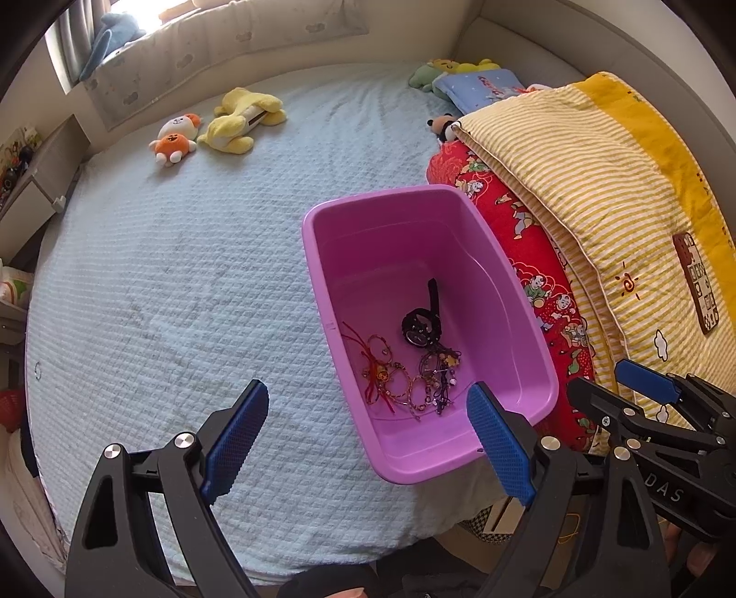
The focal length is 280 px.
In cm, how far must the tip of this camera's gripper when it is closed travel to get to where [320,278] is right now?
20.9

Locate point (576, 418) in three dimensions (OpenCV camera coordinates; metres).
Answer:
(0.287, 0.153, 0.291)

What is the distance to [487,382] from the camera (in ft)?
1.451

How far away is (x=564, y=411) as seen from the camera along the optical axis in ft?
0.993

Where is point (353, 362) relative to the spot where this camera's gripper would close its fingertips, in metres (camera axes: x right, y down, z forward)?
(-0.025, 0.057, 0.339)

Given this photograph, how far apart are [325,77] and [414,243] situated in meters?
0.871

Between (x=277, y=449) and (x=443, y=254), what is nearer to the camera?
(x=277, y=449)

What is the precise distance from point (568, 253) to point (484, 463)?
1.222 feet

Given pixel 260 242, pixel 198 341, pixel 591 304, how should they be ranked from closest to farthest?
pixel 591 304
pixel 198 341
pixel 260 242

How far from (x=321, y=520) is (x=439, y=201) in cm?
54.9

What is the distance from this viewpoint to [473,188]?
17.00 inches

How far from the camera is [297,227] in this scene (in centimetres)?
56.0

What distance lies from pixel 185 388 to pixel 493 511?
2.642ft

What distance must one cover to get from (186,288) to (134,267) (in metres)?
0.186

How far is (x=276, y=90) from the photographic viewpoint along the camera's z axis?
0.764 m

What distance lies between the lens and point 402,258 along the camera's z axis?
52.8 centimetres

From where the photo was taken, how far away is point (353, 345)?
0.481m

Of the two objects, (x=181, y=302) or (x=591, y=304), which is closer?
(x=591, y=304)

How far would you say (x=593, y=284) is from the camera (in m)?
0.277

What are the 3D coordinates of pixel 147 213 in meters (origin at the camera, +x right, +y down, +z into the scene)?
(-0.584, -0.250, 0.544)

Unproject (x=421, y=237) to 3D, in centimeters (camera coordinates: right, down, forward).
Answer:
(9.2, -12.4, 48.2)

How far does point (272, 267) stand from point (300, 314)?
113 mm

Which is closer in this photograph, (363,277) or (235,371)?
(235,371)

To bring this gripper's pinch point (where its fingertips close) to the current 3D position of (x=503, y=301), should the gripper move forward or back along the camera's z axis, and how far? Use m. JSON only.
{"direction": "forward", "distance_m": 0.241}

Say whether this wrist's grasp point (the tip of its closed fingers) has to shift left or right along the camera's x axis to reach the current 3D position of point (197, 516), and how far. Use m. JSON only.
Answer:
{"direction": "left", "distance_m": 0.045}

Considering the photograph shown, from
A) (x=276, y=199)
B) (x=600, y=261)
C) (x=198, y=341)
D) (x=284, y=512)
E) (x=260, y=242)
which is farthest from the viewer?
(x=276, y=199)

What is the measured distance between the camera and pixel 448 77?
0.710m
